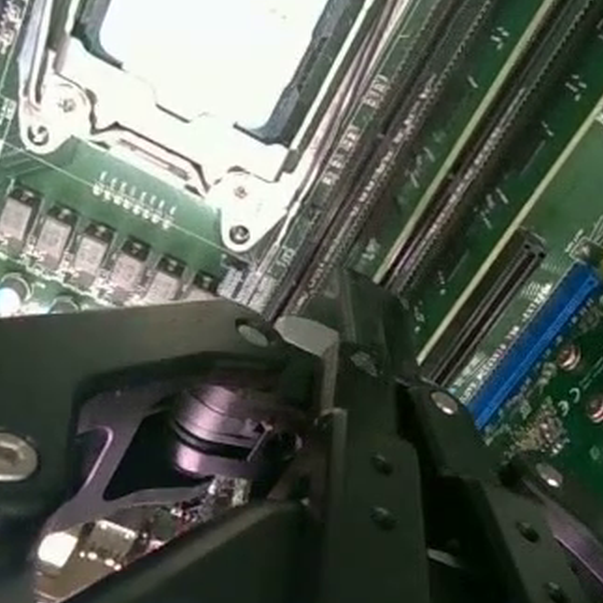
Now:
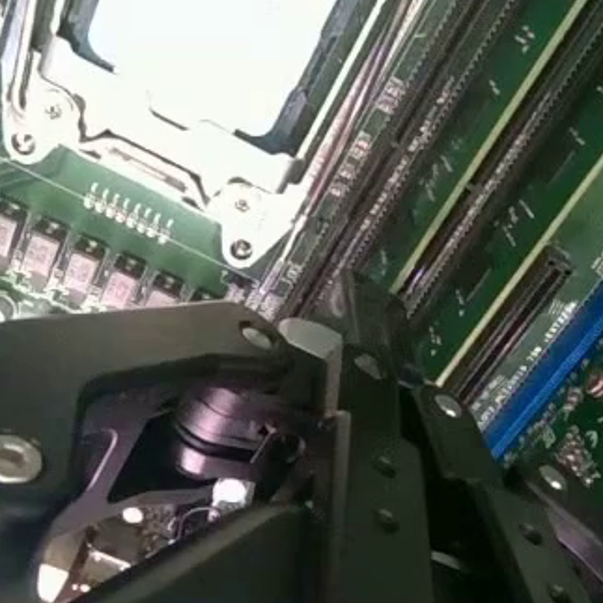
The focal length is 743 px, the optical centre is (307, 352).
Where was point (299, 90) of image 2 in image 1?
[293, 86]
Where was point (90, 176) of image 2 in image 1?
[99, 165]
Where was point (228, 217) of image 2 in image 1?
[228, 203]
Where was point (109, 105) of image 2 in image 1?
[117, 99]
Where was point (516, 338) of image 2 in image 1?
[494, 318]
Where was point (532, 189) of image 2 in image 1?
[507, 177]
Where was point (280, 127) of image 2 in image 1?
[276, 120]
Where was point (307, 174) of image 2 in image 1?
[300, 164]
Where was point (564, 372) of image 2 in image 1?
[540, 349]
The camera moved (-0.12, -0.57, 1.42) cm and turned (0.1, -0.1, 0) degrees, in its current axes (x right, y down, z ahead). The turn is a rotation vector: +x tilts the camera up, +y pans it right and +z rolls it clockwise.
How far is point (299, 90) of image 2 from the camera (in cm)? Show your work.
Match in image 1: (293, 86)
Lens distortion: small
With the camera's turn undone = (293, 86) rotated by (-0.1, 0.1, 0) degrees = (294, 87)
Disparity in x = 294 - 299 = -5 px, too small to triangulate
Depth by eye ~ 15.9 cm
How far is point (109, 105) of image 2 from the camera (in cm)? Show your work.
Match in image 1: (117, 99)
Lens distortion: small
With the camera's turn undone = (117, 99) rotated by (-0.1, 0.1, 0) degrees = (118, 101)
Disparity in x = 118 - 109 = 9 px, too small to triangulate
Depth by eye ~ 16.1 cm
